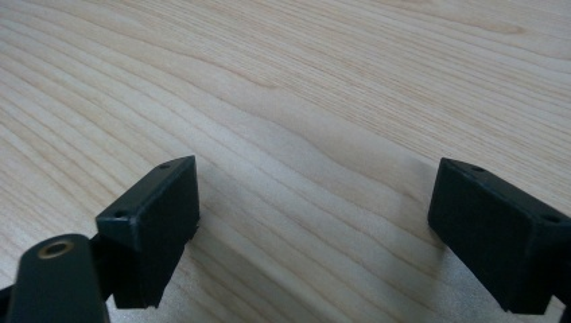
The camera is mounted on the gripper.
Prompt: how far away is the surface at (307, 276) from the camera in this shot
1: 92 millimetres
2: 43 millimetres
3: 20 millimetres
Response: 1: 92 millimetres

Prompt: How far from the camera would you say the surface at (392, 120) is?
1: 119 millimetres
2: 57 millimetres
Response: 1: 119 millimetres

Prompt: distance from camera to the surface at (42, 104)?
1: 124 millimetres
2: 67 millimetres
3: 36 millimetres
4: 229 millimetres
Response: 1: 124 millimetres

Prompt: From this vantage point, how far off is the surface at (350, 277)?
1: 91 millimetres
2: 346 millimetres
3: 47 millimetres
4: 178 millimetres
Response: 1: 91 millimetres

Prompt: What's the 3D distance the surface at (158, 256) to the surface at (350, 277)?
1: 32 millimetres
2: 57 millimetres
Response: 2: 57 millimetres

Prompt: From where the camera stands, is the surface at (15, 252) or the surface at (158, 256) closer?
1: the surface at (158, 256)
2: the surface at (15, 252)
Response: 1: the surface at (158, 256)

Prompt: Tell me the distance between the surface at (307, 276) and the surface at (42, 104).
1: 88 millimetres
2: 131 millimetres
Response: 2: 131 millimetres

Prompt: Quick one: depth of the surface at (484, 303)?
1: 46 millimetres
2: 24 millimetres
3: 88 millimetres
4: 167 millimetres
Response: 3: 88 millimetres

